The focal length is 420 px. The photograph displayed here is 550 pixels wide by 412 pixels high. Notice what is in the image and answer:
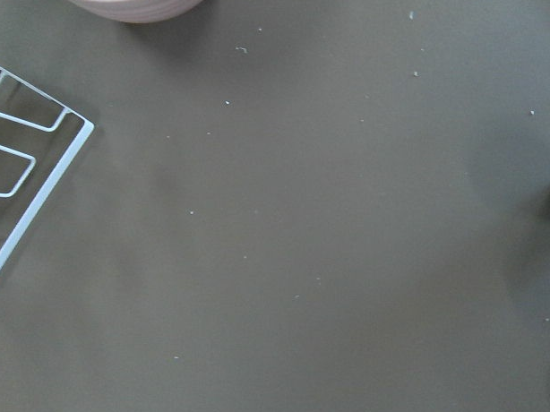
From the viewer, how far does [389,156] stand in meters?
0.386

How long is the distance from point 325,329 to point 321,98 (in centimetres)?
21.3

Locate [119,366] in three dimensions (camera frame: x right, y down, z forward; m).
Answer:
(-0.140, 0.145, 0.375)

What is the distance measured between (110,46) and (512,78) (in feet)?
1.266

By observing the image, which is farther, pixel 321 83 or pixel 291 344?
pixel 321 83

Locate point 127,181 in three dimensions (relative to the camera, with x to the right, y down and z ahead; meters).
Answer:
(-0.139, -0.023, 0.395)

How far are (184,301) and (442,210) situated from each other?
0.820ft

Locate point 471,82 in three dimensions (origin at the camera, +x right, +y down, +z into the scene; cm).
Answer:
(18.4, -11.6, 39.0)

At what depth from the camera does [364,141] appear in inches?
15.30

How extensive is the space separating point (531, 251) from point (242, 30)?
0.339m

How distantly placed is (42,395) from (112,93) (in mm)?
287

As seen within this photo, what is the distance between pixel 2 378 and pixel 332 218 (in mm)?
336

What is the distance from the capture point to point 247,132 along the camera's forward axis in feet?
1.295

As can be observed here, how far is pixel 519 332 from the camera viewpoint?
0.364 m

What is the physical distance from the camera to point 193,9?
0.411m

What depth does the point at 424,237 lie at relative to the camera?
37.7 cm

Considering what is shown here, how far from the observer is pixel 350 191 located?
38.4 centimetres

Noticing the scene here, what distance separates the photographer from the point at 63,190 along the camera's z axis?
396 millimetres

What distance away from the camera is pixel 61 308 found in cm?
38.4
